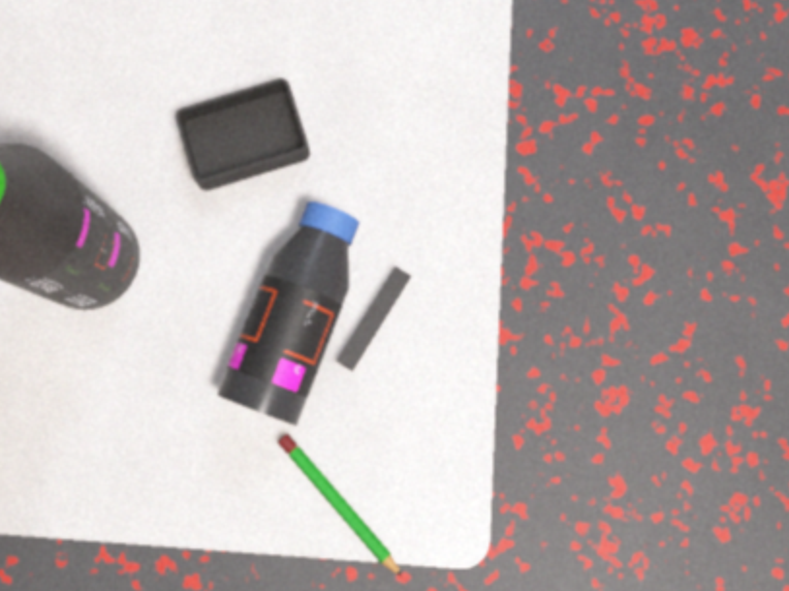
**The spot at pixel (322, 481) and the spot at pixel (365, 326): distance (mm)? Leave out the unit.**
83

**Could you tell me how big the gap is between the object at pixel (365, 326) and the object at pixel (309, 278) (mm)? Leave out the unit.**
10

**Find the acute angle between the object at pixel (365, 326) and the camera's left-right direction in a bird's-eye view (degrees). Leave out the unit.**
58

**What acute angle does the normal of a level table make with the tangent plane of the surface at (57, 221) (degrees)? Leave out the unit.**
24

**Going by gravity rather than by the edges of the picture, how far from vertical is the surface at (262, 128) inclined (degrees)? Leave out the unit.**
90

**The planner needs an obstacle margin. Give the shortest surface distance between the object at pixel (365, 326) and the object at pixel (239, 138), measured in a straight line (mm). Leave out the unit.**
77

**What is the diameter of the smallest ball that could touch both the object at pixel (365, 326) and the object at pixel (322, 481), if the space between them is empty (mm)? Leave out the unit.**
45

